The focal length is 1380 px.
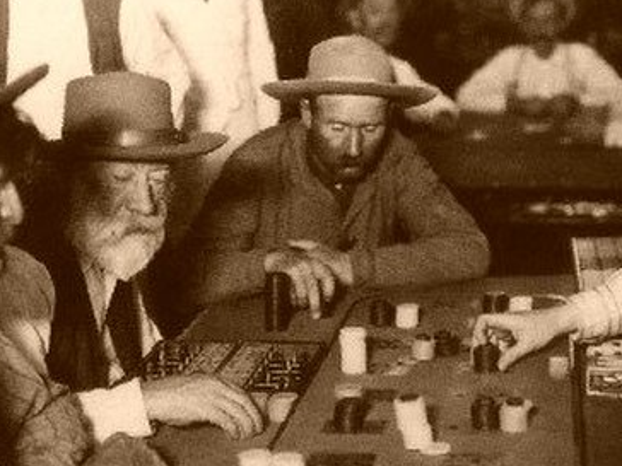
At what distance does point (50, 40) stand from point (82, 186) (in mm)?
1186

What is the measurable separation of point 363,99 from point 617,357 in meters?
1.16

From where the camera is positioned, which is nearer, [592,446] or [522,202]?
[592,446]

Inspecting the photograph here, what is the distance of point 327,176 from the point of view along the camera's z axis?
3.43m

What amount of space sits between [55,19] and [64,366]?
149cm

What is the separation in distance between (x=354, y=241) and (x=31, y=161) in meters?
1.58

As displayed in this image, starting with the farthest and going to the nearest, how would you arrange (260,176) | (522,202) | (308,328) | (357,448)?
1. (522,202)
2. (260,176)
3. (308,328)
4. (357,448)

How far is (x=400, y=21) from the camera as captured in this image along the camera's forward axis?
5.24 meters

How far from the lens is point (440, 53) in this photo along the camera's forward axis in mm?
5222

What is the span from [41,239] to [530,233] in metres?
2.35

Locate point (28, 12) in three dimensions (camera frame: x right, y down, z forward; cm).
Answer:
(-77, -61, 381)

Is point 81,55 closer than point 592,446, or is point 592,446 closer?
point 592,446

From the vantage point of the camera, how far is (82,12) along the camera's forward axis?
12.8 feet

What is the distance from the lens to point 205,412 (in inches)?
83.9

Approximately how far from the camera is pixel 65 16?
3.87 metres

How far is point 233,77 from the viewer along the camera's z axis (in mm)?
4639

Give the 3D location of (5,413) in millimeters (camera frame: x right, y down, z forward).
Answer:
(-453, 269, 2086)

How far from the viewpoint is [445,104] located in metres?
5.19

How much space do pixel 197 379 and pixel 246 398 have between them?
8 cm

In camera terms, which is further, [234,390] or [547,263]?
[547,263]

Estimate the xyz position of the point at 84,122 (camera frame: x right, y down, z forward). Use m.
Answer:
(-0.45, -0.22, 2.76)

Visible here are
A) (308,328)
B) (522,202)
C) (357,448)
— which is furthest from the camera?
(522,202)

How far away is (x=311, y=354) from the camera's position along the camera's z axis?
8.33 feet
